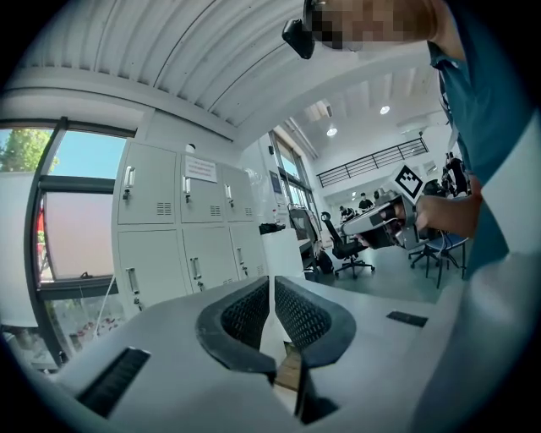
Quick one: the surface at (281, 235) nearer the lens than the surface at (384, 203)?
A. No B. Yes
A
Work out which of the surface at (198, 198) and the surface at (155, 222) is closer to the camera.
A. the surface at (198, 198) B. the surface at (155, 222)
B
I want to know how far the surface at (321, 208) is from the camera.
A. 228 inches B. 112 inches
A
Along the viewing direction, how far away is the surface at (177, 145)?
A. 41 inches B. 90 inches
A
